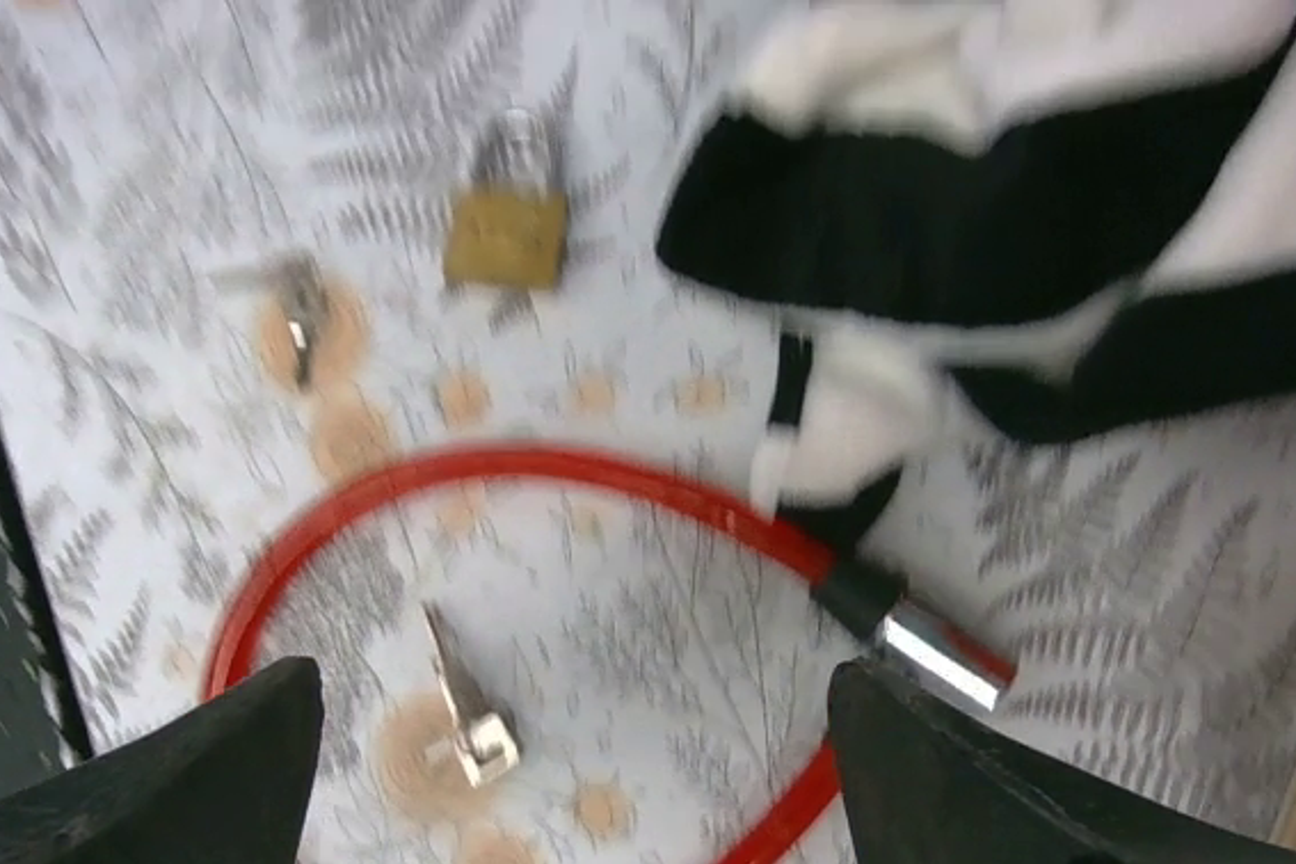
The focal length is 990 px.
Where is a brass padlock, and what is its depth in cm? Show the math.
Location: (508, 211)
Edges: (461, 195), (568, 205)
Apparent span = sqrt((568 - 461)**2 + (205 - 195)**2) = 107 px
Real span ~ 3.5 cm
Depth = focal length * real span / apparent span = 990 * 3.5 / 107 = 32.4 cm
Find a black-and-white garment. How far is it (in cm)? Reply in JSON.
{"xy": [1093, 216], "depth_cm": 23.3}
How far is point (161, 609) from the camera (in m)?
0.33
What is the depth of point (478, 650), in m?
0.32
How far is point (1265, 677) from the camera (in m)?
0.29
